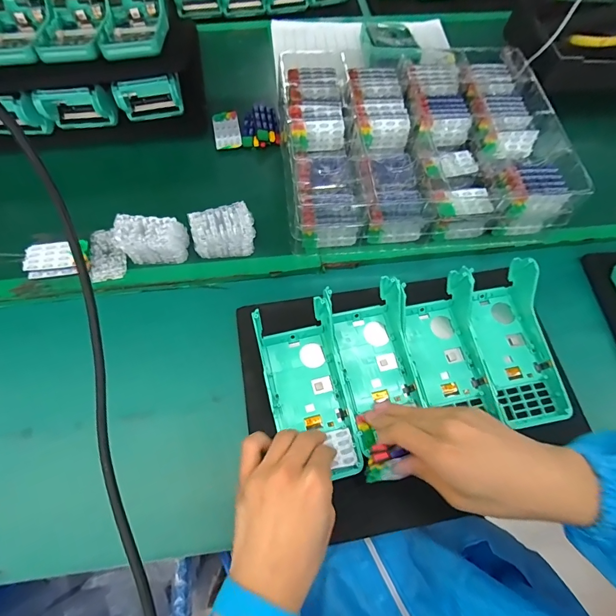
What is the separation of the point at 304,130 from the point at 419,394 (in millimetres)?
339

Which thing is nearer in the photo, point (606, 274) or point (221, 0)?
point (606, 274)

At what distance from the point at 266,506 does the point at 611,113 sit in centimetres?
80.8

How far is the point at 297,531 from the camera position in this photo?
26.3 centimetres

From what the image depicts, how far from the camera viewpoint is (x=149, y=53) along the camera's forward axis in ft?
1.579

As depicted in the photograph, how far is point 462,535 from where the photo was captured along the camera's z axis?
408 millimetres

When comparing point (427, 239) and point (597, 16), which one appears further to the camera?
point (597, 16)

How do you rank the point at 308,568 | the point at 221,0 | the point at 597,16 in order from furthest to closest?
1. the point at 597,16
2. the point at 221,0
3. the point at 308,568

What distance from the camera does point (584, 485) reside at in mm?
269

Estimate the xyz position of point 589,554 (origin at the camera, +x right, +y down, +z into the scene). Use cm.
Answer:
(21.7, 19.0, 28.6)

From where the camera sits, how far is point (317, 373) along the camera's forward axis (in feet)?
1.300

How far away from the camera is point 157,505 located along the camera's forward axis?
0.421 metres

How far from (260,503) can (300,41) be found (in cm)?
68.5

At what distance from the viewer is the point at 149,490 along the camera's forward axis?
1.382 ft

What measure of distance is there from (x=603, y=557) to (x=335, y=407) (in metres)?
0.234

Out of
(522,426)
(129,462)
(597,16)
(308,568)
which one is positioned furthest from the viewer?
(597,16)

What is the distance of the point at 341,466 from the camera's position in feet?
1.171

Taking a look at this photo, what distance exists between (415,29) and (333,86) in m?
0.304

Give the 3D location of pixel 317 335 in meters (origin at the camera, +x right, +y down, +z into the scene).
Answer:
(0.010, 0.030, 0.408)

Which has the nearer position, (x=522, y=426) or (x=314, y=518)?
(x=314, y=518)

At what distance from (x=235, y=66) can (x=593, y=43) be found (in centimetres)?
56.7

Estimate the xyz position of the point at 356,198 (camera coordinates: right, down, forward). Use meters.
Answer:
(0.058, -0.131, 0.442)

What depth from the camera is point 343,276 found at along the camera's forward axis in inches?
19.28
